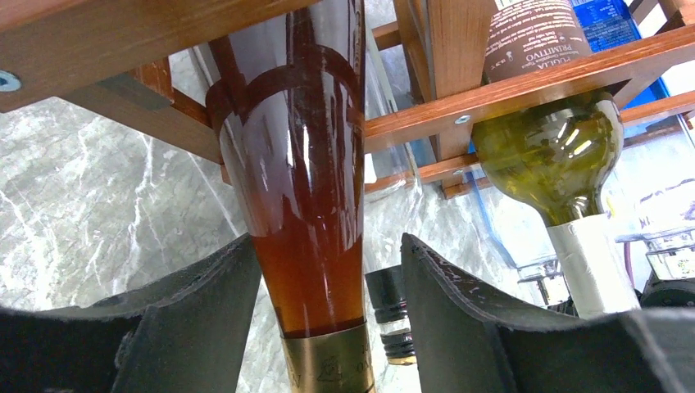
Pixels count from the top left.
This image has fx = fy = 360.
From this vantage point, how far off is the rack at (85, 48)?
Answer: About 7.3cm
Which side of the fingers is the rack at (85, 48) on, and how far over?
Answer: Left: 4.8cm
